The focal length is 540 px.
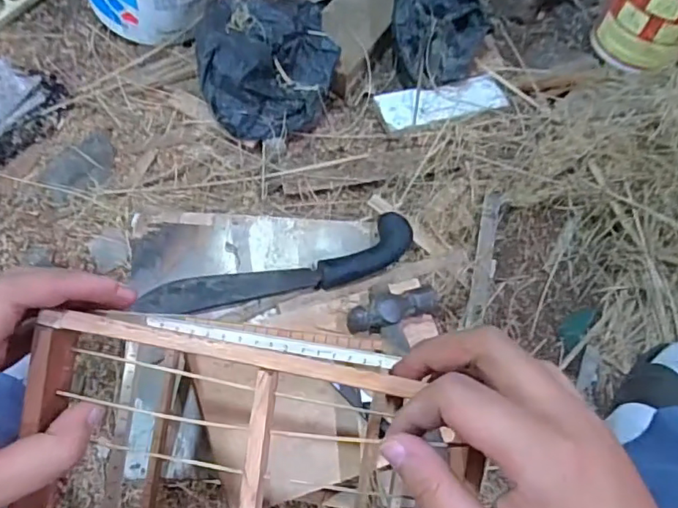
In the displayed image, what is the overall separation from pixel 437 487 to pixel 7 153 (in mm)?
951

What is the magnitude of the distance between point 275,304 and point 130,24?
0.68 m

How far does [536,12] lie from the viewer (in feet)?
3.77

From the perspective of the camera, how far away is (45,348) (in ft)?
0.80

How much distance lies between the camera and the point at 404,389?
9.95 inches

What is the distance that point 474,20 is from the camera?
103.5 centimetres

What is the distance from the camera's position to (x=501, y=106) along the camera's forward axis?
0.99 m

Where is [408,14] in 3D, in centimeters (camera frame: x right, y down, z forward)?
(11.5, -40.4, 99.9)

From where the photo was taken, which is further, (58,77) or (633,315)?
(58,77)

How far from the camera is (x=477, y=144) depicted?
0.95 metres

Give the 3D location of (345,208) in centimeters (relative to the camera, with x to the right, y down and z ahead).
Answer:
(0.8, -7.2, 93.2)

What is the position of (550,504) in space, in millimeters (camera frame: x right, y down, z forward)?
(79, 94, 198)

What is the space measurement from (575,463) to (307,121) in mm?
858

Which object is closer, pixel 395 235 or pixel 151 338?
pixel 151 338

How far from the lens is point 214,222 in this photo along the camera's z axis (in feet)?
2.18

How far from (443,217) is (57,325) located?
73.7 centimetres

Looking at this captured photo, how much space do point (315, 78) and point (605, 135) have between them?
479mm

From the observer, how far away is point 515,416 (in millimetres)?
212

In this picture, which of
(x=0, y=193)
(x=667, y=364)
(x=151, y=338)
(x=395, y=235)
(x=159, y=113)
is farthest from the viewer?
(x=159, y=113)

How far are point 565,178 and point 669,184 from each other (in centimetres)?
14.4

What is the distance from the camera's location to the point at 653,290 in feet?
2.76

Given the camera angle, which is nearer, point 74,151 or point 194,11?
point 74,151

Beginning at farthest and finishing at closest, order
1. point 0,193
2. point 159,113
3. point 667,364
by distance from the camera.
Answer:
point 159,113 → point 0,193 → point 667,364
